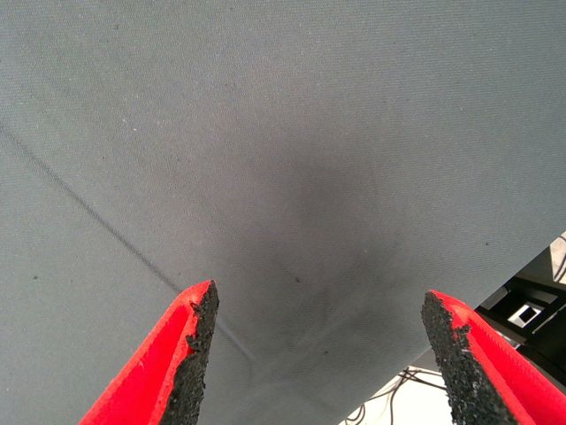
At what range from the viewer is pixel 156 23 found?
0.495ft

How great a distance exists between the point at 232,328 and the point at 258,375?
3.2cm

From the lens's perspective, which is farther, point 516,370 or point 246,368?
point 246,368

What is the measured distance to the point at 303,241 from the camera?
0.17 metres

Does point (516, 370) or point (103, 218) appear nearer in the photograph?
point (516, 370)

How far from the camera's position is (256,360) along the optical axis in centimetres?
18.5

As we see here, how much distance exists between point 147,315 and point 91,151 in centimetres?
8.4

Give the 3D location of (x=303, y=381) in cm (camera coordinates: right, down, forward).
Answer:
(0.8, 9.1, 19.0)

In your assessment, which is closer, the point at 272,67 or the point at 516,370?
the point at 516,370

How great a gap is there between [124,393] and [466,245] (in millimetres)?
176

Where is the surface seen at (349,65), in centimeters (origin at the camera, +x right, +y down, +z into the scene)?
(2.9, -7.1, 16.2)

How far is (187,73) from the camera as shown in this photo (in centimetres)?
15.6

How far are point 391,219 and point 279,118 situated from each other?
0.08 metres

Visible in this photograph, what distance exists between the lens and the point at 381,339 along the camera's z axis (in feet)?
0.62

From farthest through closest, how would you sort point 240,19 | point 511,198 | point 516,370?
point 511,198 → point 240,19 → point 516,370

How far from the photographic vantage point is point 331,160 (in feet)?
0.56

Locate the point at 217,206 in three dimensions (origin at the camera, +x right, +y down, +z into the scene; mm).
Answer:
(-35, -5, 168)

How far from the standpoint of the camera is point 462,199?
0.588 ft

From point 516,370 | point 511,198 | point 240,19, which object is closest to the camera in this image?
point 516,370

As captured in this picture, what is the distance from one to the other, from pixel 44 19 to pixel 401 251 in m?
0.20

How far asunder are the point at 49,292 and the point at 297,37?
0.562 ft

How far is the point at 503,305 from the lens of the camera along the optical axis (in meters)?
0.68

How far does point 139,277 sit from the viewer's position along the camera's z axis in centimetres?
17.0
